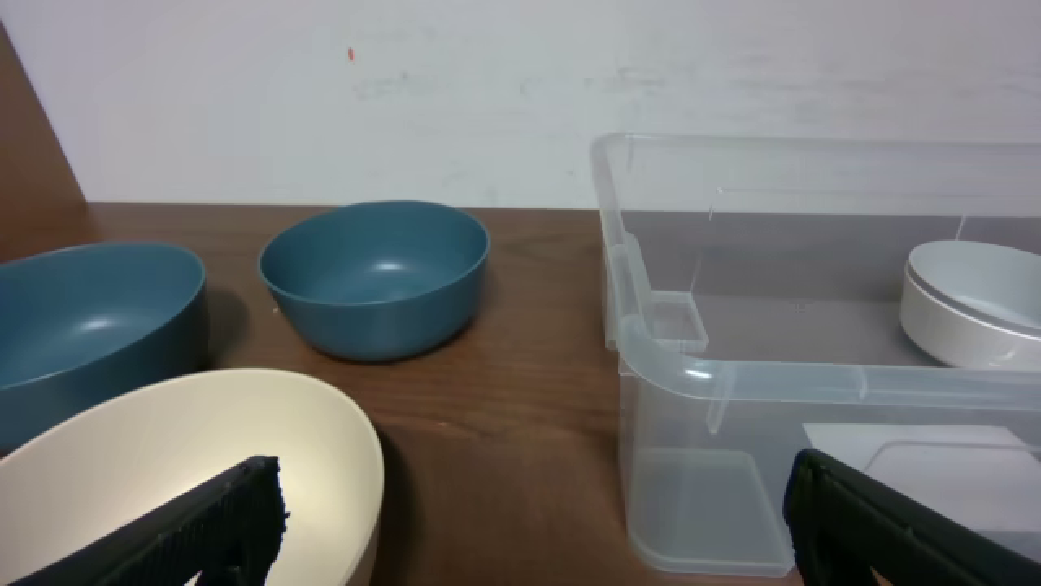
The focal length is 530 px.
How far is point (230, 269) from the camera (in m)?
0.490
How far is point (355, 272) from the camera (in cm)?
46.1
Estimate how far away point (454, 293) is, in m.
0.358
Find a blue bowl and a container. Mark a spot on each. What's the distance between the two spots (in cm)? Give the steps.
Blue bowl: pixel (374, 267), depth ~ 46.9 cm
Container: pixel (765, 230), depth ~ 40.7 cm
Difference across the image ~ 32.0 cm
Depth difference = 46.9 - 40.7 = 6.2 cm
Straight-line distance = sqrt(difference across the image**2 + depth difference**2) = sqrt(32.0**2 + 6.2**2) = 32.6 cm
